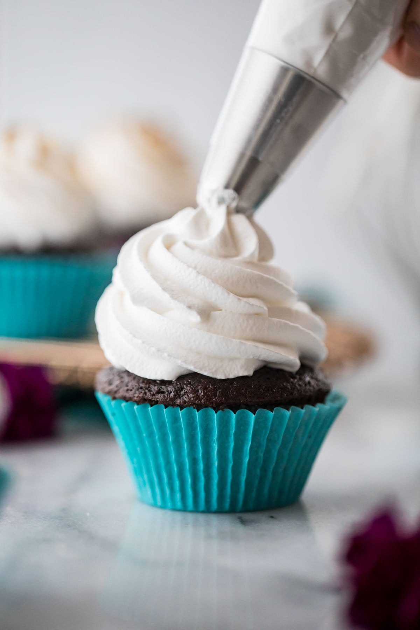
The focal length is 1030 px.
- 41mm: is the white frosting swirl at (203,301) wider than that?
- yes
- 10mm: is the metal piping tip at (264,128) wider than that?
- yes
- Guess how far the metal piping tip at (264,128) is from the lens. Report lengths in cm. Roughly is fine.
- It's roughly 29cm from the lens.
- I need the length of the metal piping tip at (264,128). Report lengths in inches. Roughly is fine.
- 2in end to end.
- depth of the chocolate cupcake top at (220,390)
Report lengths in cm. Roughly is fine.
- Roughly 29cm from the viewpoint.
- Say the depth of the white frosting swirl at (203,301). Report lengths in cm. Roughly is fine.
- That's 29cm.
